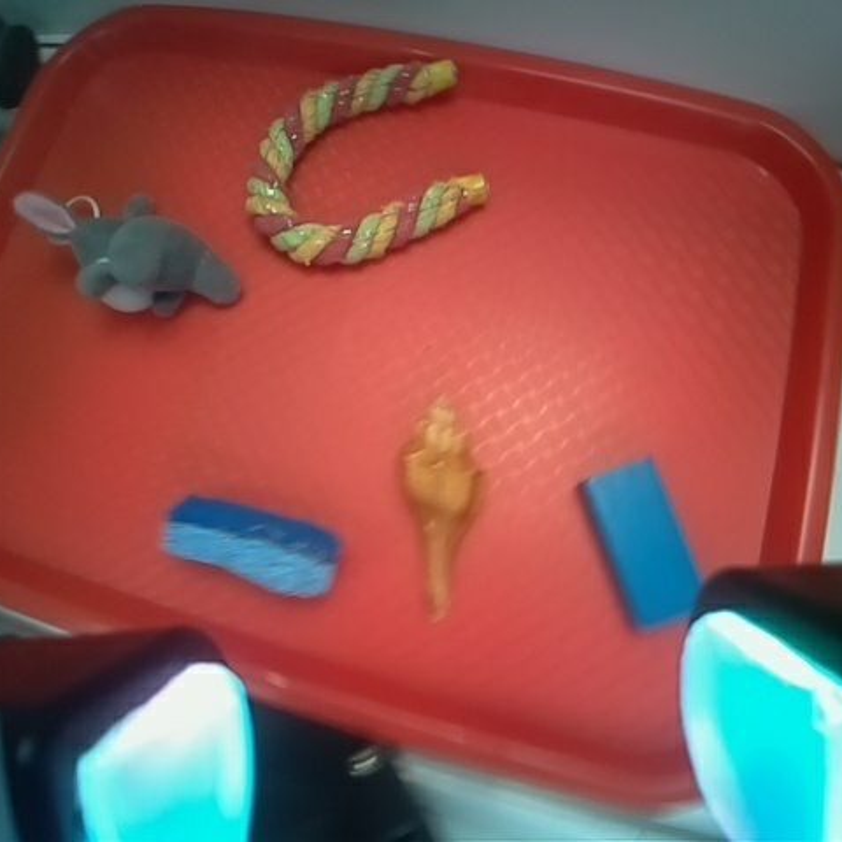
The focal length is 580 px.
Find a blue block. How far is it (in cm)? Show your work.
Location: (627, 499)
Edge pixels: (616, 470), (673, 619)
Span in pixels = √((673 − 616)² + (619 − 470)²) = 160 px
True span ≈ 6.8 cm
Depth = focal length × true span / span in pixels = 580 × 6.8 / 160 = 24.6 cm
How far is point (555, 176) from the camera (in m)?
0.303
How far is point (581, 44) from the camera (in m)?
0.294
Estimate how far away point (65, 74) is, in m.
0.326
